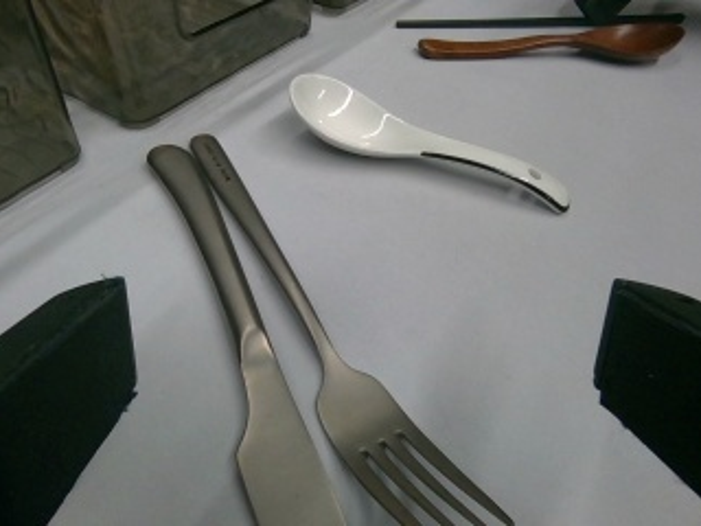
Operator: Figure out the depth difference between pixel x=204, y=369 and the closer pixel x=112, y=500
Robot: approx. 27mm
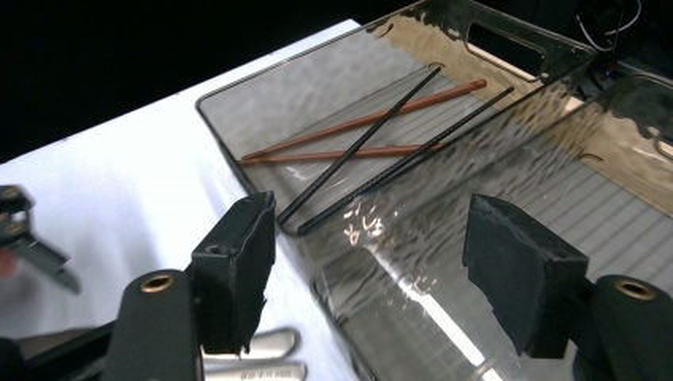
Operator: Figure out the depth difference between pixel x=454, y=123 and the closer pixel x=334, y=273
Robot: approx. 146mm
